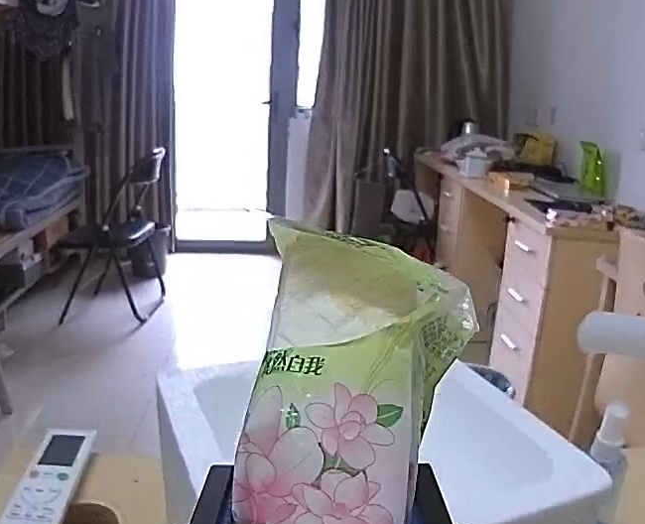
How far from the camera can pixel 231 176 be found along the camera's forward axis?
12.387 feet

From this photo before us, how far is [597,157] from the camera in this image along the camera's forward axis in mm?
2301

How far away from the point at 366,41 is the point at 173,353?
2098mm

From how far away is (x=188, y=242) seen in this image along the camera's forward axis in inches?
150.64

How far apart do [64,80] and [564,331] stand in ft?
8.730

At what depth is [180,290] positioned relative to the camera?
3.177 m

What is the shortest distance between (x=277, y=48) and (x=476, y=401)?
355.9 centimetres

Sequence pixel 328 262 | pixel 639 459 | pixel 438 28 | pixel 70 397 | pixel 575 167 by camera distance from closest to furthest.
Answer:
pixel 328 262
pixel 639 459
pixel 70 397
pixel 575 167
pixel 438 28

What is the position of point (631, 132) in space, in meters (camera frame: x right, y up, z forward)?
(1.189, 0.524, 2.120)

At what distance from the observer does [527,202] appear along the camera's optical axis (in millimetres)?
1981

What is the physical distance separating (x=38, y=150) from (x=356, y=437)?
368.5 centimetres

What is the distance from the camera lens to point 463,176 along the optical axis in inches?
100.47

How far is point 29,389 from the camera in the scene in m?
2.041

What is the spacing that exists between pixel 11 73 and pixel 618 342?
3920mm

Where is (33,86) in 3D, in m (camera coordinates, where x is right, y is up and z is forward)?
(-1.754, 1.108, 3.346)

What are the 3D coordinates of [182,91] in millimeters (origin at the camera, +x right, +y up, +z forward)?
(-856, 1058, 3603)

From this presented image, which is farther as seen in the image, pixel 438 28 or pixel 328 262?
pixel 438 28

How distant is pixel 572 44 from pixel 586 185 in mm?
761

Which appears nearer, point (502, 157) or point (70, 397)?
point (70, 397)

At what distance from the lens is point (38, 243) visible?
2.953m

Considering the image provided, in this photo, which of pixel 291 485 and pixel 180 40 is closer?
pixel 291 485

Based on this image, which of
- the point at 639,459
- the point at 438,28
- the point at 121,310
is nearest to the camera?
the point at 639,459

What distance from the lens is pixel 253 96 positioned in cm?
365.9
